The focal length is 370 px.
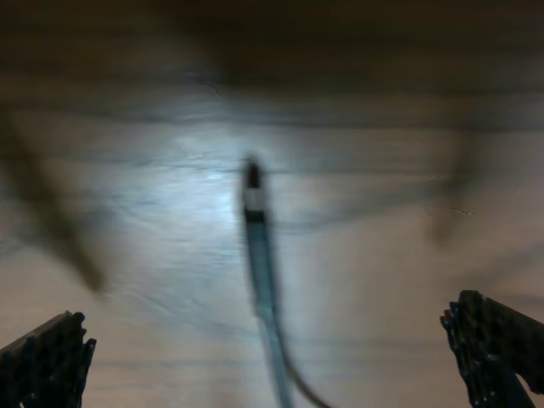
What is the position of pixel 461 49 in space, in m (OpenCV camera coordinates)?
(0.039, -0.032, 0.076)

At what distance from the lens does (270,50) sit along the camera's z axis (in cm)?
7.1

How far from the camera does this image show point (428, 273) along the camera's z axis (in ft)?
0.388

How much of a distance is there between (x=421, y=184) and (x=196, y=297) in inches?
2.80

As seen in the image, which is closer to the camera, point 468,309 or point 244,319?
point 468,309

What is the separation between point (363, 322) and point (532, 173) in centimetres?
6.8

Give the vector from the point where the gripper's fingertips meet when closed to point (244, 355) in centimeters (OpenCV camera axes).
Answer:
(-0.5, 2.0, 3.7)

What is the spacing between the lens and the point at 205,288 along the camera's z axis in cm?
10.9

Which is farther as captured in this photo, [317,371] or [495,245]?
[317,371]

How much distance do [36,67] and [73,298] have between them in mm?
67

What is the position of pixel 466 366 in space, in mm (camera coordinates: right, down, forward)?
(47, 39, 91)

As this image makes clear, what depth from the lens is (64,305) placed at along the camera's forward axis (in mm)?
106

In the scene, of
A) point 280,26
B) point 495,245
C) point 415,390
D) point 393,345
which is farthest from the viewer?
point 415,390

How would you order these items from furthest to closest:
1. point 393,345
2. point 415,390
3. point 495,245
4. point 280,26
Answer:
1. point 415,390
2. point 393,345
3. point 495,245
4. point 280,26

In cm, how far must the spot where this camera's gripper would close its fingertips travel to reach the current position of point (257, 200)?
3.6

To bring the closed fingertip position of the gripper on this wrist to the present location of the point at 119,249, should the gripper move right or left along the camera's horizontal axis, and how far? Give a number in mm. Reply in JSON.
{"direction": "left", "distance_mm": 36}

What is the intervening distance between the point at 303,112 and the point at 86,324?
0.092 metres

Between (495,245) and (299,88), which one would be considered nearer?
(299,88)

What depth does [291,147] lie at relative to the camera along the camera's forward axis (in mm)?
84

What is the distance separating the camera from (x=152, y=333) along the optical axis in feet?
0.388

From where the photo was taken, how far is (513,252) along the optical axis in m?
0.117

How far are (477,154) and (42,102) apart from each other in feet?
0.326

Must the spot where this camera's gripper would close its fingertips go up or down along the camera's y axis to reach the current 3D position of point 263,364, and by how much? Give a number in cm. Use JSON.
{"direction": "down", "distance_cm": 2.5}

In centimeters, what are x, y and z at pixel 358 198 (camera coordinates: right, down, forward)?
(2.2, -0.1, 9.6)

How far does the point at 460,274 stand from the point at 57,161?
120 millimetres

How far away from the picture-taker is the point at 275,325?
0.124 metres

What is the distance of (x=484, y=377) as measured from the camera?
8.5 cm
